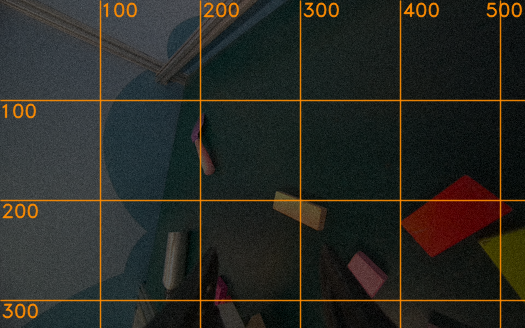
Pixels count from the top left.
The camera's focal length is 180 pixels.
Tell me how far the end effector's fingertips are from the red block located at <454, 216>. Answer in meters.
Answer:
0.153 meters, roughly.
